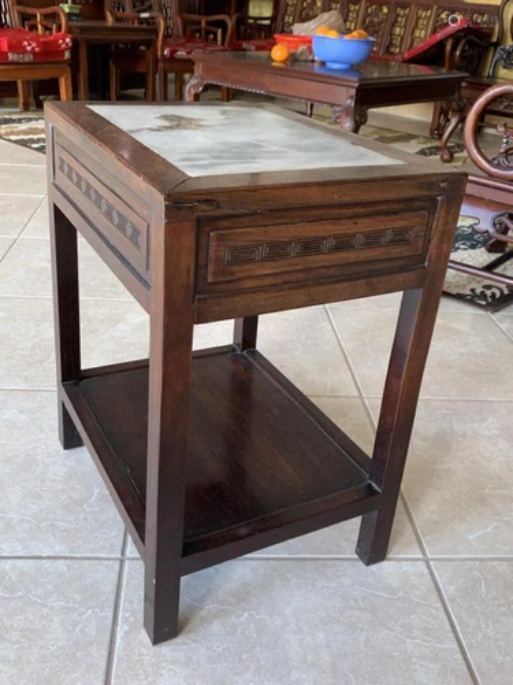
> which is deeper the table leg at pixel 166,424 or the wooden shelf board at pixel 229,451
the wooden shelf board
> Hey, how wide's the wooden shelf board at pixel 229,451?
1.1 feet
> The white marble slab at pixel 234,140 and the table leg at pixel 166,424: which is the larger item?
the table leg
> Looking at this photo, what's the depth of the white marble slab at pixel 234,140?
4.5 feet
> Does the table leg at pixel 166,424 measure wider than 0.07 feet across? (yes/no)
yes
